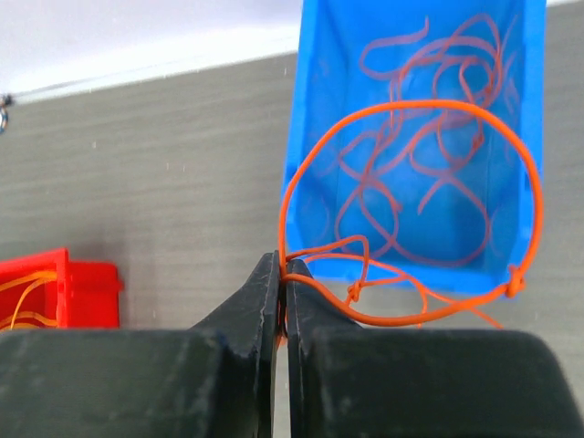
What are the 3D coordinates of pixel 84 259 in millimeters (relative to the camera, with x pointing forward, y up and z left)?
(442, -46, 234)

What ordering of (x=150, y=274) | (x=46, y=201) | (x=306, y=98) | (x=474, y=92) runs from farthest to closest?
(x=46, y=201) > (x=150, y=274) > (x=474, y=92) > (x=306, y=98)

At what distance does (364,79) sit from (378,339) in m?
0.366

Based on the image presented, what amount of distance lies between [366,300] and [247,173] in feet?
0.552

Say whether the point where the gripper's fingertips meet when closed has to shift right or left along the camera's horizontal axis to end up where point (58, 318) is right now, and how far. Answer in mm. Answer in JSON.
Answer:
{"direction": "left", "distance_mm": 200}

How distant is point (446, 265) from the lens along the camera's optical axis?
1.053 ft

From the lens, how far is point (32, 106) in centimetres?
50.8

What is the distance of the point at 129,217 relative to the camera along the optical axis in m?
0.432

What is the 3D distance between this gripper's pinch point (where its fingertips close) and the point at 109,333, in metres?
0.116

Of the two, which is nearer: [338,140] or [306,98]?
[306,98]

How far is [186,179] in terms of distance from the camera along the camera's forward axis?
16.44 inches

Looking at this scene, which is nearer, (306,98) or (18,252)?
(306,98)

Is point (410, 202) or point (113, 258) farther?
point (113, 258)

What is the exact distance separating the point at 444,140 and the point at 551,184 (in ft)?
0.293

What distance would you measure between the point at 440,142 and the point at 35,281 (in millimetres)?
426

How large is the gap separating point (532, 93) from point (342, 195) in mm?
166

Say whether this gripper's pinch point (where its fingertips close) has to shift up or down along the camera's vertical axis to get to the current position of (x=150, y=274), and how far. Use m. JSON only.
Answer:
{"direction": "down", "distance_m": 0.041}

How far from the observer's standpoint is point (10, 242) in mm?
481

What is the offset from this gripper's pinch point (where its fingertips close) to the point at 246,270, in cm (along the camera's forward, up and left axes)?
(23.1, -3.2, 4.0)

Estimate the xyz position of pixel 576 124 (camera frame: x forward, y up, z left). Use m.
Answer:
(0.315, 0.076, -0.228)

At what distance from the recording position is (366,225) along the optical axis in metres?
0.346

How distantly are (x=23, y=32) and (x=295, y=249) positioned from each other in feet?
1.255

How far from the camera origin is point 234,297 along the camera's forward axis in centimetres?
10.2

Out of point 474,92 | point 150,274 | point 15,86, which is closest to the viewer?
point 474,92

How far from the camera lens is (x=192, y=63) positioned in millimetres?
439

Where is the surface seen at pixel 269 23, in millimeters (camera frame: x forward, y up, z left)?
(395, 197, 22)

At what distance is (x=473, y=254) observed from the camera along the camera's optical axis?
31.6 cm
